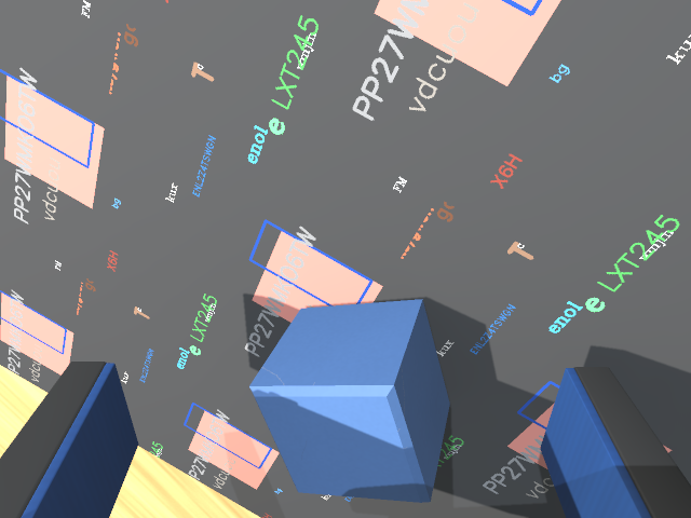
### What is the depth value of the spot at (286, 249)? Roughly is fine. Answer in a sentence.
The scene depth at the spot at (286, 249) is 100 mm.

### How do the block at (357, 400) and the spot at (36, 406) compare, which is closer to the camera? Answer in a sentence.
When the block at (357, 400) and the spot at (36, 406) are compared by distance to the camera, the closer is the block at (357, 400).

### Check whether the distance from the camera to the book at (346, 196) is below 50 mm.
No

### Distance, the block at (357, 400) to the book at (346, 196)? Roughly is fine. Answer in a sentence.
The distance from the block at (357, 400) to the book at (346, 196) is 34 mm.

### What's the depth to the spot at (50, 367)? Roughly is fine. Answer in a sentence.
Along the camera's viewing axis, the spot at (50, 367) is 144 mm out.

